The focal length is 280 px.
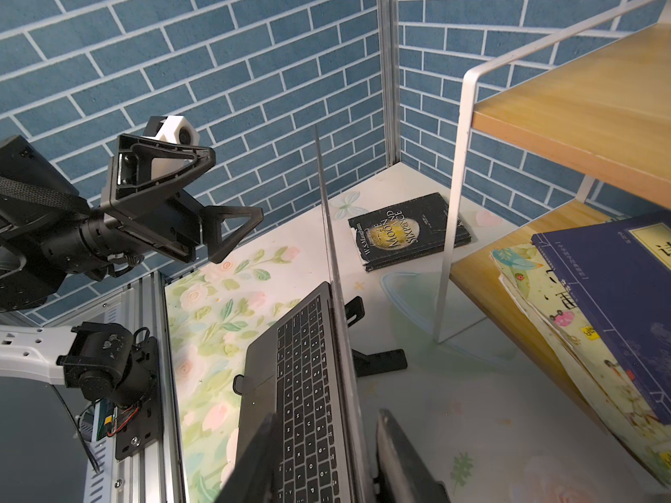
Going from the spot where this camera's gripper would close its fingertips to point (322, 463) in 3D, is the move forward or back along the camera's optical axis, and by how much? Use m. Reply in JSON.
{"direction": "back", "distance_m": 0.025}

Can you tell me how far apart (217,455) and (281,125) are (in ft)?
2.086

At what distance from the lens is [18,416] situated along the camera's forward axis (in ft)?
1.589

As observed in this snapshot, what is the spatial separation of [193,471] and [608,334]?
1.683 ft

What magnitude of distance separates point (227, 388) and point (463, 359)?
0.385 meters

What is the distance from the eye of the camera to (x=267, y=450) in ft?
0.247

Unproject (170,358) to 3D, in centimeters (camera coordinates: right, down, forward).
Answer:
(-32.0, 19.3, 52.3)

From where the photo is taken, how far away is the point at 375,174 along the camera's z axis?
91.5 centimetres

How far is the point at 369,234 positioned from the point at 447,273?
299mm

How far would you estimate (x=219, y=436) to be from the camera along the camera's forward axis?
414mm

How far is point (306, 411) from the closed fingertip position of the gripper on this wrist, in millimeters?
262

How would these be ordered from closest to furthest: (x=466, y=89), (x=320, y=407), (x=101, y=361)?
(x=466, y=89)
(x=320, y=407)
(x=101, y=361)

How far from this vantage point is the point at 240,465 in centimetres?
6.8

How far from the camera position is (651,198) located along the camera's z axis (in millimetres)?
151

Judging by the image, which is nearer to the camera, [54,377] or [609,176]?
[609,176]

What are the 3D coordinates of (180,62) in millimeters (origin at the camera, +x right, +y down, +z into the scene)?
(-296, -335, 531)

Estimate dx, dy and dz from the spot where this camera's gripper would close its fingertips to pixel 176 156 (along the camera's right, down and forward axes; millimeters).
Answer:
(-126, -126, 134)

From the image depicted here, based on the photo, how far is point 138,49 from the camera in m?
0.491

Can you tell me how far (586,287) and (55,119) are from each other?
80.4cm

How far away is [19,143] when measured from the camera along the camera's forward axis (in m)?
0.228

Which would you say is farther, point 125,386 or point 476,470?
point 125,386

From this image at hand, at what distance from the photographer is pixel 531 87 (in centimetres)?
23.7

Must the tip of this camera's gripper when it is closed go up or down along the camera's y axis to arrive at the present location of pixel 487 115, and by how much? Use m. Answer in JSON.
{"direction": "up", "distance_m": 0.147}

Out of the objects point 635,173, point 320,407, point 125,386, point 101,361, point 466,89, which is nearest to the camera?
point 635,173

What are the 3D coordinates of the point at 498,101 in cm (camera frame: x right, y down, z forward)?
(12.5, -10.8, 23.1)

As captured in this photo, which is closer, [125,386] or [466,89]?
[466,89]

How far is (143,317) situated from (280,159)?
1.561ft
